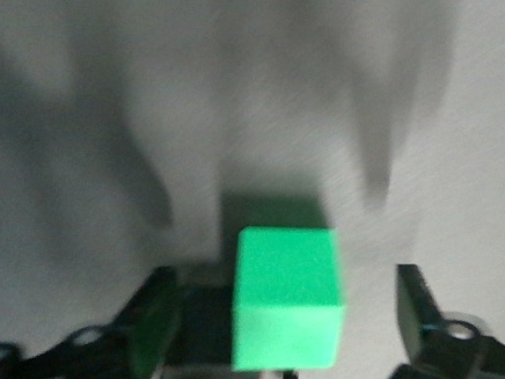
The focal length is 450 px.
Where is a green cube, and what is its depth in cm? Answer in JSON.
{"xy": [287, 299], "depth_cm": 13.6}
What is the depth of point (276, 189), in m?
0.162
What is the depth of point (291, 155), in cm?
15.5
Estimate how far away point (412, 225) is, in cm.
17.5
